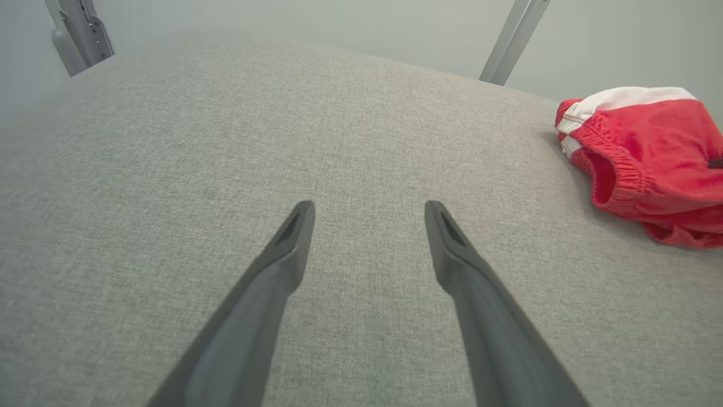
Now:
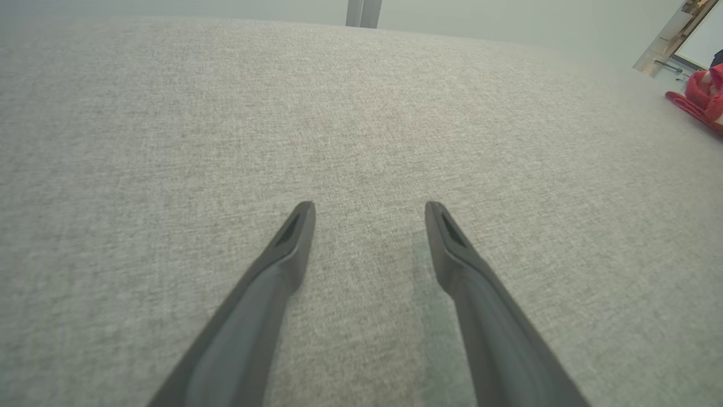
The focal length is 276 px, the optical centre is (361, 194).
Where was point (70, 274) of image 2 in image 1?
[391, 164]
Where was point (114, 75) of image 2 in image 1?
[381, 90]
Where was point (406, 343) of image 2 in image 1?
[522, 232]
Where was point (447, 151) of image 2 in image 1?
[556, 170]
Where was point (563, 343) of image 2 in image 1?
[601, 266]
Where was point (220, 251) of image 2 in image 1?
[445, 175]
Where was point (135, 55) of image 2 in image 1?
[385, 81]
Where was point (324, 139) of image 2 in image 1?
[487, 146]
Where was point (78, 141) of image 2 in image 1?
[378, 117]
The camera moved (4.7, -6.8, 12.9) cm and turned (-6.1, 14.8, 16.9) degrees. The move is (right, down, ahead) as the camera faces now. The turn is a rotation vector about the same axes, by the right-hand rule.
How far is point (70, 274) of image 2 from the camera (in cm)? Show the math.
In image 1: (391, 164)
Lens distortion: too large to triangulate
Depth by eye ≈ 7.8 cm
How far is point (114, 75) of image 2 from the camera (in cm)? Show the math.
In image 1: (381, 90)
Lens distortion: too large to triangulate
Depth by eye ≈ 14.7 cm
